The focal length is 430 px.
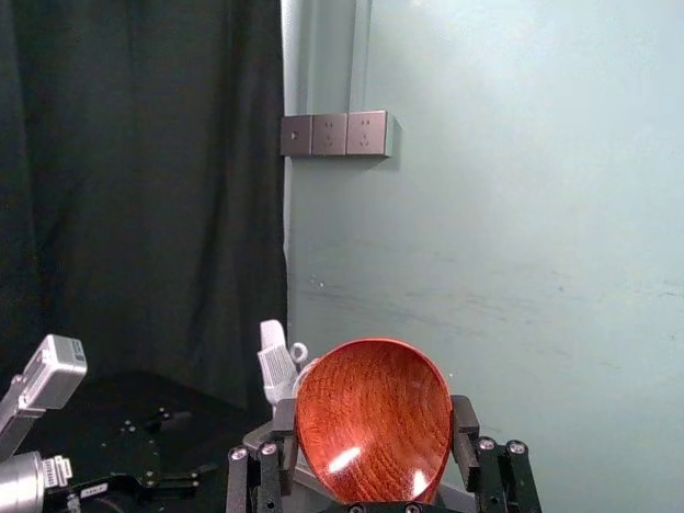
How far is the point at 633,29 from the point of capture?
668 millimetres

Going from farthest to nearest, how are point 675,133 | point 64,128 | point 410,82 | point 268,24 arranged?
point 268,24 > point 410,82 > point 64,128 > point 675,133

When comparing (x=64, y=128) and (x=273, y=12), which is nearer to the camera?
(x=64, y=128)

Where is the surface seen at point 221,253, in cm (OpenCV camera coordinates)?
(-26.5, -0.6, 95.5)

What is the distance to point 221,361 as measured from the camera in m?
1.006

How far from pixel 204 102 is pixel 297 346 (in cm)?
65.2

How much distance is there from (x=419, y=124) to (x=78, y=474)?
76.0cm

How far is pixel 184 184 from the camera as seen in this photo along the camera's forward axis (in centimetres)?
87.0

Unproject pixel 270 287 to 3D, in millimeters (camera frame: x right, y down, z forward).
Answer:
(-168, 73, 1011)

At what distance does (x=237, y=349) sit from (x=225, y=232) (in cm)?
28.0

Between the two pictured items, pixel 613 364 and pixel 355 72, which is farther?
pixel 355 72

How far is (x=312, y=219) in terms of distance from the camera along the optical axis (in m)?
0.999

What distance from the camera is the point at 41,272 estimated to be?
2.386 ft

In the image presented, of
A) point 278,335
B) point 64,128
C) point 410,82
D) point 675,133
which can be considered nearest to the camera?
point 278,335

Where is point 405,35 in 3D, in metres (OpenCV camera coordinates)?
(0.124, -0.435, 0.843)

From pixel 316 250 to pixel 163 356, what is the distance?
0.402 m

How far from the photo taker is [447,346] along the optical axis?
87.3 centimetres

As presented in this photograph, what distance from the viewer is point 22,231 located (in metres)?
0.683

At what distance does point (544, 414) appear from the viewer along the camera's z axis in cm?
79.5

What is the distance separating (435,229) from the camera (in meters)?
0.860

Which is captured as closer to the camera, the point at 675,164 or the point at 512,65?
the point at 675,164

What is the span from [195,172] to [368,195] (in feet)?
1.186

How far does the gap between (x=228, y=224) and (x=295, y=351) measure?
0.601 meters
